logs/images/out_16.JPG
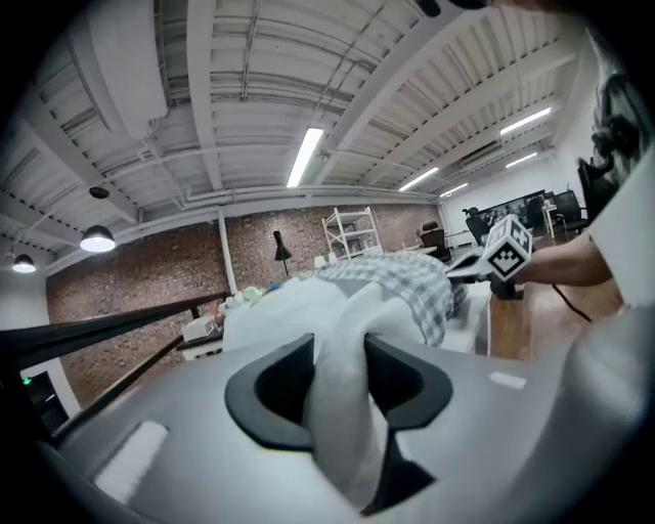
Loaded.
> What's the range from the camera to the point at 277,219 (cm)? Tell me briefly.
Close to 311 cm.
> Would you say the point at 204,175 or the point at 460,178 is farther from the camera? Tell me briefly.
The point at 460,178 is the more distant one.
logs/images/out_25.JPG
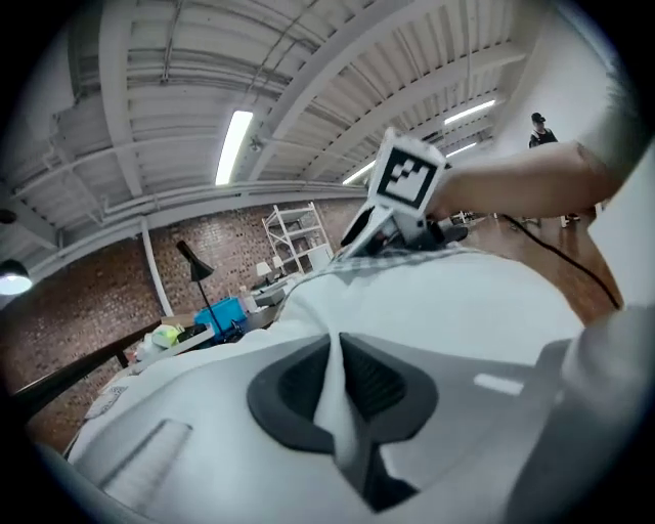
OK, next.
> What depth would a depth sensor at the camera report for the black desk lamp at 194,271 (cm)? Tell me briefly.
It's 61 cm away.
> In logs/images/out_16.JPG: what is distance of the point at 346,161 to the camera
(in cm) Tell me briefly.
Estimated at 297 cm.
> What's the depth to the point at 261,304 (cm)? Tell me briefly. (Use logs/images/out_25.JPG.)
Somewhere near 99 cm.
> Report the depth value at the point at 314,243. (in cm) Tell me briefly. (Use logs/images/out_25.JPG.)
About 324 cm from the camera.
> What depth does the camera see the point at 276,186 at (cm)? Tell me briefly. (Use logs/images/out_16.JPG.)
It's roughly 266 cm from the lens.
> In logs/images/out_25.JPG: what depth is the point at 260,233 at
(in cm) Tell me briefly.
About 295 cm.
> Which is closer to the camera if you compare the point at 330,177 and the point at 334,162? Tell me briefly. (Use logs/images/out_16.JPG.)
The closer one is the point at 334,162.
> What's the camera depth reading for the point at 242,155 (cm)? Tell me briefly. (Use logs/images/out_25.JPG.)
210 cm or so.
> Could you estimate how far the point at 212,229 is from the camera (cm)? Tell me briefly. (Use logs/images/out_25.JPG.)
Maybe 232 cm.
